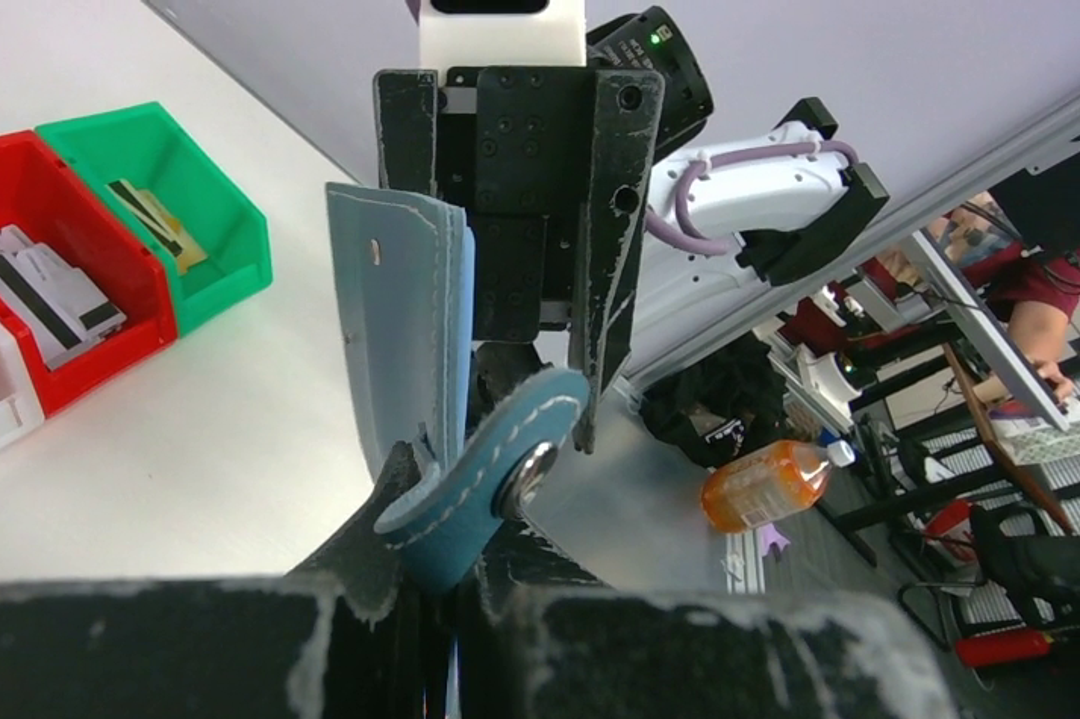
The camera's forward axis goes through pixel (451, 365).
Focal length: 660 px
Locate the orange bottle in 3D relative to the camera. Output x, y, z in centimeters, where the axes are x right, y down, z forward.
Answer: 42.4, 16.0, 87.0
